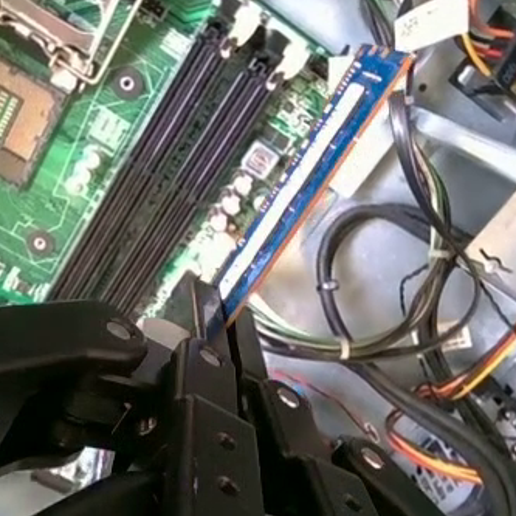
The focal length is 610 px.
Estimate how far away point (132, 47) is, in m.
0.23
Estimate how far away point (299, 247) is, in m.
0.28
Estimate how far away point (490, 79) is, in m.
0.21
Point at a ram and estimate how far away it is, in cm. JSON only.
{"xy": [310, 171], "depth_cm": 14.6}
